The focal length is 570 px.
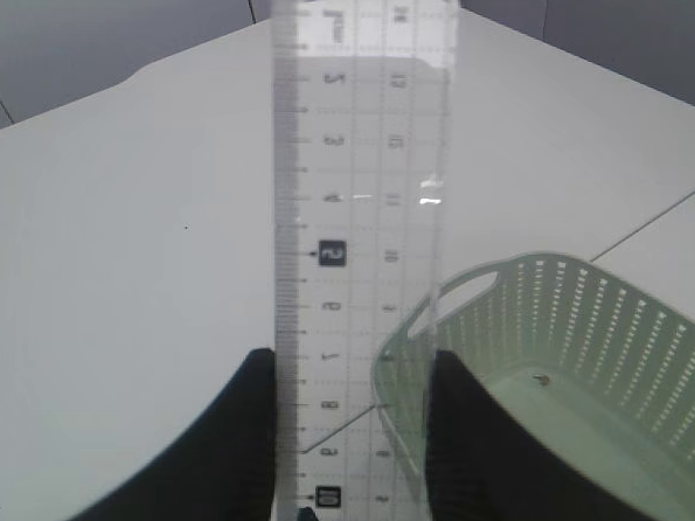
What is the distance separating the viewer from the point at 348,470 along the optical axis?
11.8 centimetres

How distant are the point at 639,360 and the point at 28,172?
0.601 metres

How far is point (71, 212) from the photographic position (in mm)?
559

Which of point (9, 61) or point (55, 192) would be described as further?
point (9, 61)

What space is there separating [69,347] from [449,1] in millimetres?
431

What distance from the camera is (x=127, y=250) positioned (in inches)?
20.13

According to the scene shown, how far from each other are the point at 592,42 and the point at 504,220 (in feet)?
2.019

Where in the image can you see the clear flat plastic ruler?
(363, 249)

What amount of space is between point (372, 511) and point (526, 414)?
0.881 ft

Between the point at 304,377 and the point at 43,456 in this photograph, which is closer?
the point at 304,377

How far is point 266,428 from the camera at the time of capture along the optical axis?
0.104 metres

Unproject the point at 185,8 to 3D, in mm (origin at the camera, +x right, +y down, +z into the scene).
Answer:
(-245, -380, 858)

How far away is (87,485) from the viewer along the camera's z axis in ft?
1.201

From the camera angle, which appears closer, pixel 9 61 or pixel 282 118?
pixel 282 118

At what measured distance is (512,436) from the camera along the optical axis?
8.6cm

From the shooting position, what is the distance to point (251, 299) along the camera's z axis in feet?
1.492

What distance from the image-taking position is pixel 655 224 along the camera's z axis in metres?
0.457

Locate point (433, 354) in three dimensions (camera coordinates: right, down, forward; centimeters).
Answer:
(1.7, 1.8, 11.2)
